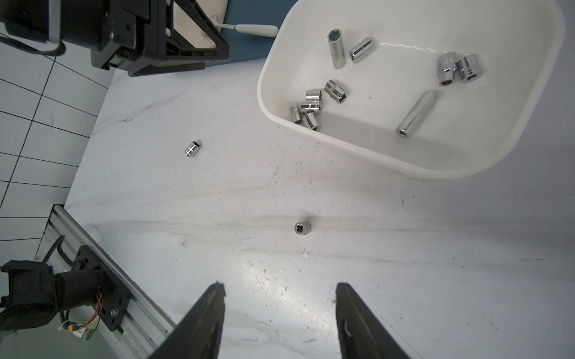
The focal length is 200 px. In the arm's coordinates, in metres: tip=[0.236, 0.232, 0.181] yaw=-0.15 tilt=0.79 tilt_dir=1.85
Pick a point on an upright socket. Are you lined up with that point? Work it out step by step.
Upright socket: at (302, 227)
Going straight down, the gripper lands at: (334, 256)
Error right in the image ≈ -0.034 m
Error up in the image ≈ 0.032 m
Image right, in the arm's axes = (cos(yaw), sin(yaw)) = (cos(-0.15), sin(-0.15)) = (0.989, -0.149)
Image up, in the arm's axes = (-sin(yaw), cos(yaw)) = (0.149, 0.989)
Move = error right * image right + error up * image up = -0.034 * (0.989, -0.149) + 0.032 * (0.149, 0.989) = (-0.029, 0.037) m
Target = tip + move = (0.236, 0.232) + (-0.029, 0.037) = (0.207, 0.269) m
Length of the move = sqrt((-0.029)^2 + 0.037^2) = 0.047 m
Lined up (within 0.02 m)? 0.047 >= 0.02, so no
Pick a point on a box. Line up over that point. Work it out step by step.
Box: at (498, 108)
Going straight down, the gripper lands at: (334, 256)
Error right in the image ≈ 0.170 m
Error up in the image ≈ 0.141 m
Image right, in the arm's axes = (cos(yaw), sin(yaw)) = (cos(-0.15), sin(-0.15)) = (0.989, -0.149)
Image up, in the arm's axes = (-sin(yaw), cos(yaw)) = (0.149, 0.989)
Move = error right * image right + error up * image up = 0.170 * (0.989, -0.149) + 0.141 * (0.149, 0.989) = (0.189, 0.114) m
Target = tip + move = (0.236, 0.232) + (0.189, 0.114) = (0.425, 0.346) m
Length of the move = sqrt(0.189^2 + 0.114^2) = 0.221 m
Lined up before moving (within 0.02 m)? 0.221 >= 0.02, so no
